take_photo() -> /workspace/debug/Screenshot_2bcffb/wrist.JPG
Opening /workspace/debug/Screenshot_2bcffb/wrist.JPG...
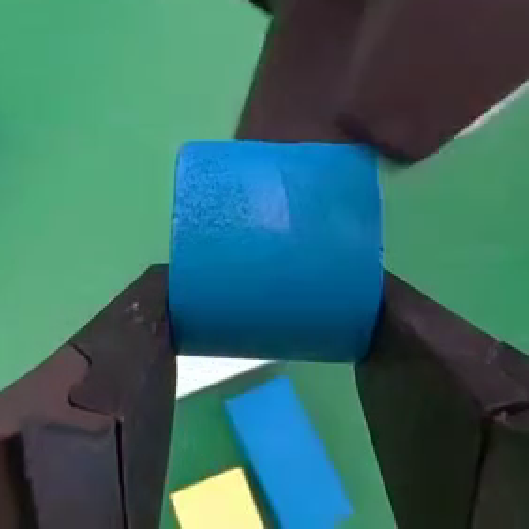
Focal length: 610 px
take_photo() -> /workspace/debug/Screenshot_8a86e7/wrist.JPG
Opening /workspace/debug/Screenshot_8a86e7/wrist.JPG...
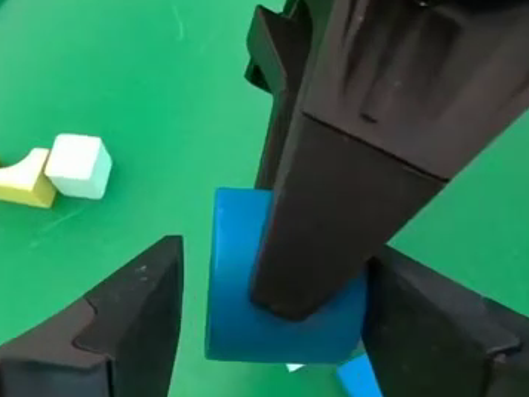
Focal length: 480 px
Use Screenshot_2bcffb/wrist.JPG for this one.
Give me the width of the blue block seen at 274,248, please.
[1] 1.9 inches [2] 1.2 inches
[2]
